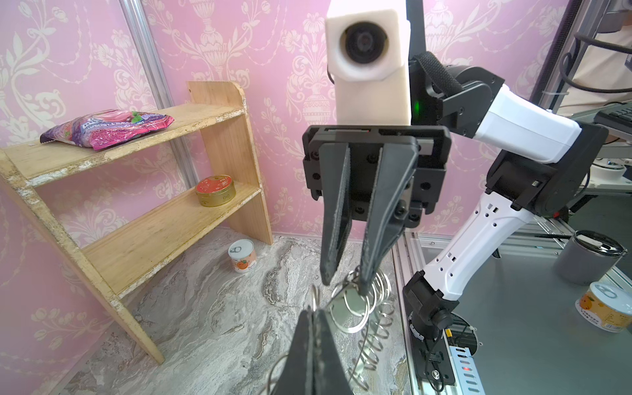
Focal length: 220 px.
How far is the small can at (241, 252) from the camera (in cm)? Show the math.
Actual size ≈ 8.8 cm
Opposite edges: (237, 240), (248, 268)
Size in pixels = √((248 - 237)² + (268 - 240)²) = 30 px
Distance = focal length · actual size / size in pixels = 220 · 8.8 / 30 = 64.5 cm
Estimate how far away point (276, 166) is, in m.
0.749
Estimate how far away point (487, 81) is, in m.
0.216
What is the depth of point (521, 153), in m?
0.293
